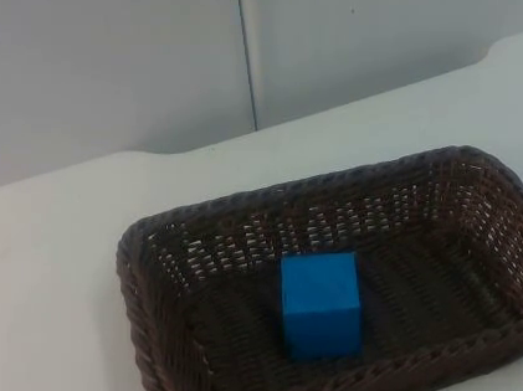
**Would a 90 mm slot accommodate the blue cube widthwise?**
yes

